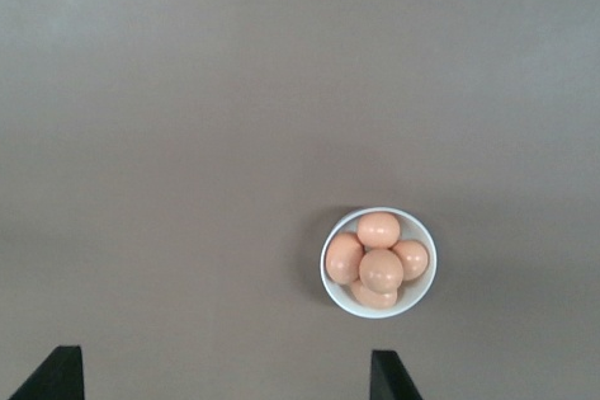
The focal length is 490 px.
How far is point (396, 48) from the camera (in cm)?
50.1
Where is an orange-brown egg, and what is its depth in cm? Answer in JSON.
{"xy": [379, 268], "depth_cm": 47.9}
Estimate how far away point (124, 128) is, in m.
0.519
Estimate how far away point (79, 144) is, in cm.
52.3
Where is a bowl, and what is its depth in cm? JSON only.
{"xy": [414, 230], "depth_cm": 51.2}
